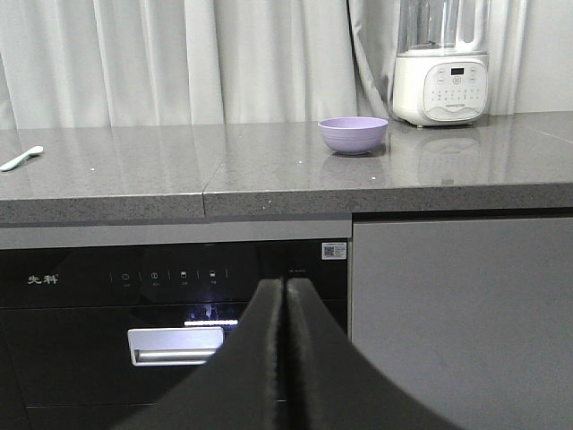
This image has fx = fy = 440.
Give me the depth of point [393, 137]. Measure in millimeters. 1018 millimeters
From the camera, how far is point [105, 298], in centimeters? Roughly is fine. 76 centimeters
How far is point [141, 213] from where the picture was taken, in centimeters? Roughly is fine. 69 centimeters
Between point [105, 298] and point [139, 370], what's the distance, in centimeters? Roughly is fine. 15 centimeters
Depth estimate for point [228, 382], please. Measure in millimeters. 72 millimeters
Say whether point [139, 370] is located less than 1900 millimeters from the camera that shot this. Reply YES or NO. YES
